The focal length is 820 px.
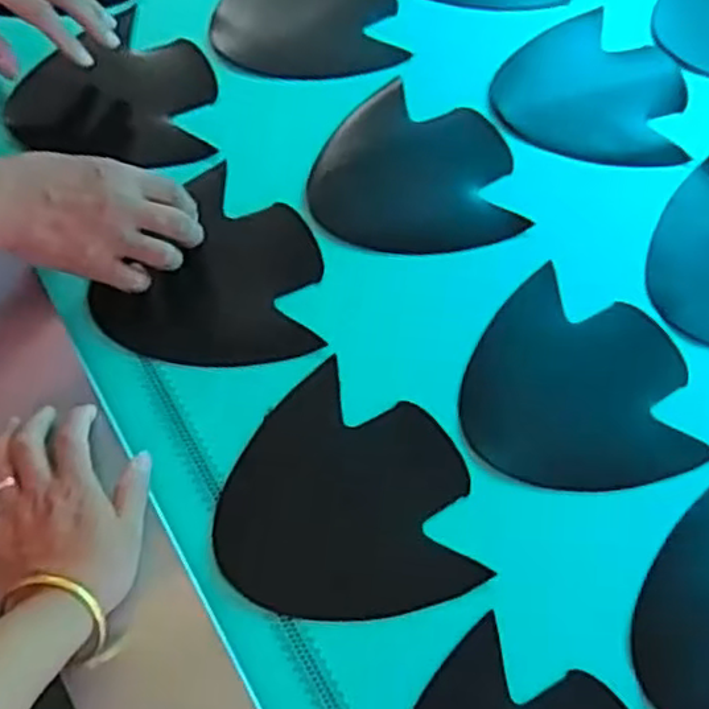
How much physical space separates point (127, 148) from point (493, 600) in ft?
1.643

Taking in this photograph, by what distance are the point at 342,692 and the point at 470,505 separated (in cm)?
15.6

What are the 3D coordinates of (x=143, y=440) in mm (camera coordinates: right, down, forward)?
(-155, 63, 614)

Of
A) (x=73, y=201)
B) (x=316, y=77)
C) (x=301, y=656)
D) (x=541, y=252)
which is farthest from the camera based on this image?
(x=316, y=77)

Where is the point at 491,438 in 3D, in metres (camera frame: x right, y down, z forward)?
(0.105, 0.064, 0.621)

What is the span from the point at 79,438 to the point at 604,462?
1.234ft

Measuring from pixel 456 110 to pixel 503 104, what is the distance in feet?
0.153

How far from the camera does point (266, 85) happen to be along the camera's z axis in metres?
0.799

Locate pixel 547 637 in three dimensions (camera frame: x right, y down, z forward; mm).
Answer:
(131, 192, 549)

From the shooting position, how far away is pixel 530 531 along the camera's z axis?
0.583 meters

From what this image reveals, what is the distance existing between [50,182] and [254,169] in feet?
0.634

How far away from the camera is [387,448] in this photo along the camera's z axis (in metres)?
0.618

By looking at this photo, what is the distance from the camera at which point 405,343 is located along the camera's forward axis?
2.182ft

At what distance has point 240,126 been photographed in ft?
2.521

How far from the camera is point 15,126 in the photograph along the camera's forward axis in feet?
2.516

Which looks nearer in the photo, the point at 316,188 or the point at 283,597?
the point at 283,597

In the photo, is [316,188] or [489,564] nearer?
[489,564]

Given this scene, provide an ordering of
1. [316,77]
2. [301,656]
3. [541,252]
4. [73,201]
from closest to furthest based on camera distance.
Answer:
1. [301,656]
2. [73,201]
3. [541,252]
4. [316,77]

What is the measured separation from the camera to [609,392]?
640 millimetres

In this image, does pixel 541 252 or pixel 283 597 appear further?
pixel 541 252

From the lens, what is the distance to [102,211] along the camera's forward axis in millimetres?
626

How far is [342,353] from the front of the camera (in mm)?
656

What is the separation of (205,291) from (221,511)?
18.6cm
